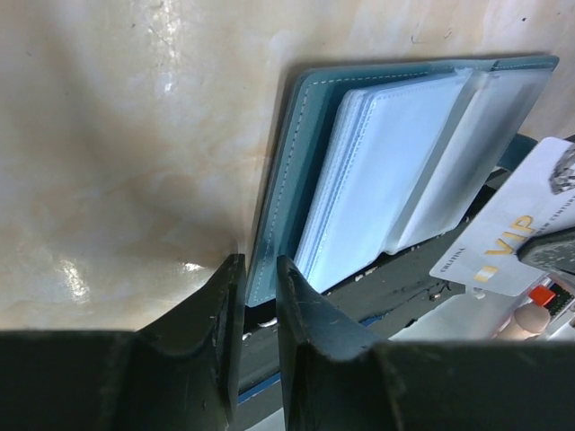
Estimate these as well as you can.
**Point [32, 285] — depth?
A. 4.0 inches
B. 2.6 inches**
A

**Point [2, 84] — depth?
A. 4.0 inches
B. 2.7 inches**
B

**Point [375, 308] — depth?
A. 24.5 inches
B. 16.3 inches
C. 37.0 inches
D. 10.8 inches**
D

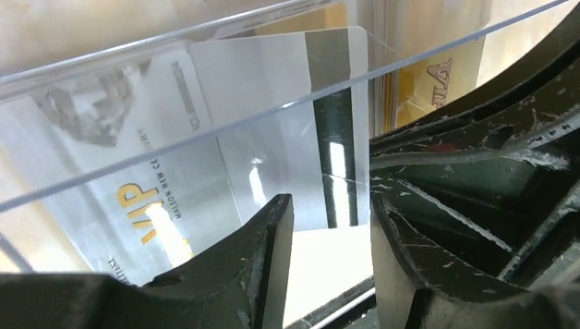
**Point [370, 142] — depth?
A. 16.5 inches
B. 10.1 inches
C. 6.2 inches**
C

**Point [579, 243] — depth?
A. 2.0 inches
B. 1.0 inches
C. 4.0 inches**
C

**Point [397, 176] — depth?
A. 5.8 inches
B. 8.1 inches
C. 11.4 inches**
A

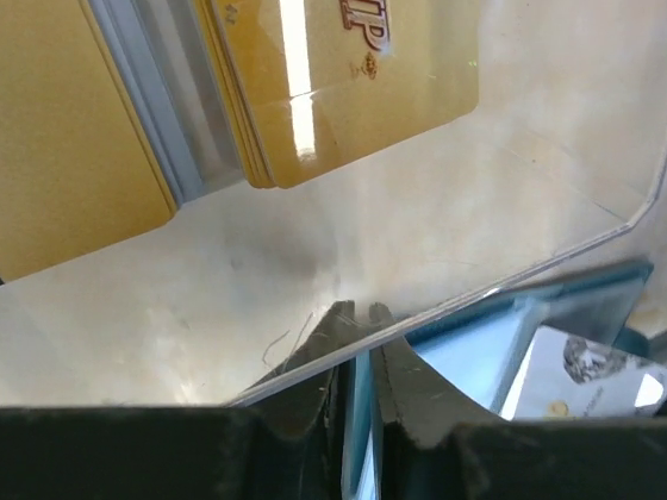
**Point [91, 43] — depth?
A. 3.7 inches
B. 1.9 inches**
A

**Point [141, 132] — depth?
A. 7.2 inches
B. 4.2 inches**
B

**Point [603, 333] — depth?
A. 9.0 inches
B. 18.1 inches
C. 4.5 inches**
A

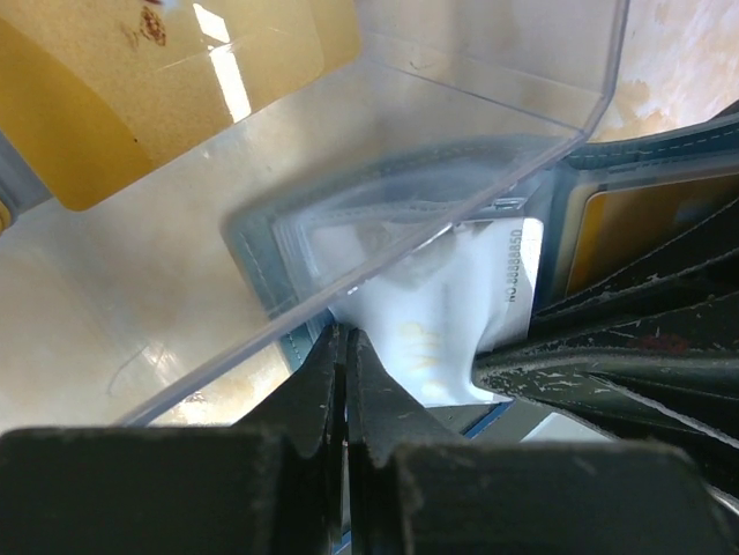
**Point [700, 36] — depth?
A. 8.4 inches
B. 15.9 inches
C. 4.4 inches**
A

**Point [626, 130] — depth?
A. 5.5 inches
B. 13.0 inches
C. 19.9 inches
D. 8.4 inches**
D

**Point [606, 263] — depth?
A. 5.4 inches
B. 22.0 inches
C. 10.9 inches**
A

